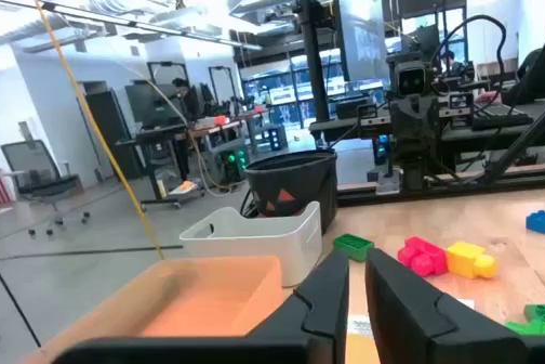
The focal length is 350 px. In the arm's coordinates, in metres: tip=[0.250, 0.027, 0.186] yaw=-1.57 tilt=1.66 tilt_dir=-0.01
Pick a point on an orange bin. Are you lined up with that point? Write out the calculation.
Orange bin: at (205, 297)
Going straight down, the gripper lands: below the image
Error right in the image ≈ -0.202 m
Error up in the image ≈ 0.328 m
Image right, in the arm's axes = (cos(yaw), sin(yaw)) = (cos(-1.57), sin(-1.57)) = (0.001, -1.000)
Image up, in the arm's axes = (-sin(yaw), cos(yaw)) = (1.000, 0.001)
Move = error right × image right + error up × image up = -0.202 × (0.001, -1.000) + 0.328 × (1.000, 0.001) = (0.328, 0.202) m
Goal = tip + move = (0.250, 0.027) + (0.328, 0.202) = (0.578, 0.229) m
Distance to move = √(0.328² + 0.202²) = 0.385 m
Lined up (within 0.02 m)? 0.385 ≥ 0.02, so no
